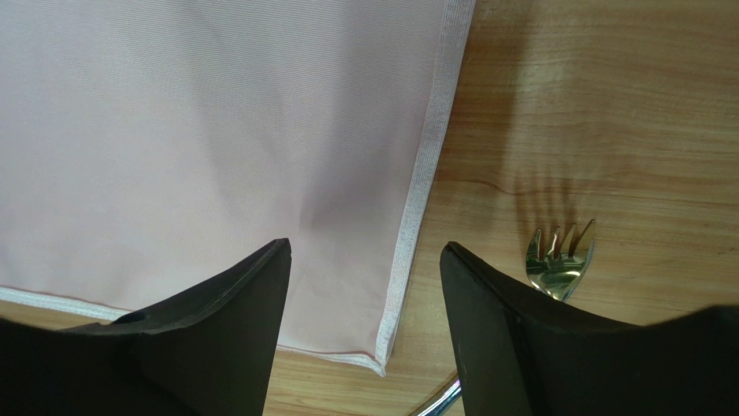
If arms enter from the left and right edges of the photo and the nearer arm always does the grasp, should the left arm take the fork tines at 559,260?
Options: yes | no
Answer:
no
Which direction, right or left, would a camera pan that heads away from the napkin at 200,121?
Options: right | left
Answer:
right
